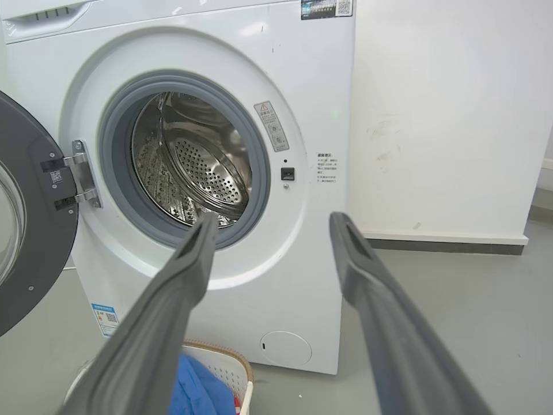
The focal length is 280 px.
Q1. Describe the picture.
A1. Two dark gripper fingers reach toward an open white front-loading machine with a metal drum, with a basket holding blue fabric on the grey floor below.

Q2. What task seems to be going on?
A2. Doing laundry

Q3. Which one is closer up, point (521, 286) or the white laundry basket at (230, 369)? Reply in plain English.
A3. The white laundry basket at (230, 369), by the look of it.

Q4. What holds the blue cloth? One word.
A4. Basket

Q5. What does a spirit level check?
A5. Whether a surface is level or plumb

